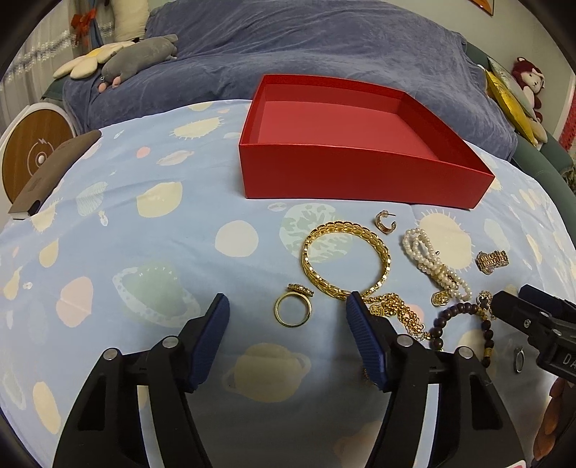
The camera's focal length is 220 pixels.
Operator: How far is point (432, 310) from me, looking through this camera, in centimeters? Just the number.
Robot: 12.2
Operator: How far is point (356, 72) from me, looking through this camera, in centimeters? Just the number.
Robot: 58.0
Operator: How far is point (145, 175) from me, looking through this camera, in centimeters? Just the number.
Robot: 18.6
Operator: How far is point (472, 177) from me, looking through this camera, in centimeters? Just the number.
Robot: 14.6
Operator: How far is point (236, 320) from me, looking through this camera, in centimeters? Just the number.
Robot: 11.5
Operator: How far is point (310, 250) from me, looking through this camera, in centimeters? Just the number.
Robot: 14.6
